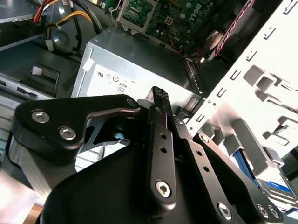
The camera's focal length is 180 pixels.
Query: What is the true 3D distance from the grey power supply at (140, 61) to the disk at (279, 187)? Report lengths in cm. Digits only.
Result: 36.0
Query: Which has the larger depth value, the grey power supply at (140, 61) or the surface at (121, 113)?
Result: grey power supply at (140, 61)
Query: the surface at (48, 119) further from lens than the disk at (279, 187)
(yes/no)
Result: no
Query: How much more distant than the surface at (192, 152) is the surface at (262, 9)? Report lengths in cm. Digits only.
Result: 7.1
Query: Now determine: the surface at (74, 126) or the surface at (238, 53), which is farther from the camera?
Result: surface at (238, 53)
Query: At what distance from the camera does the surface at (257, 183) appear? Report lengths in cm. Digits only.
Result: 33.4
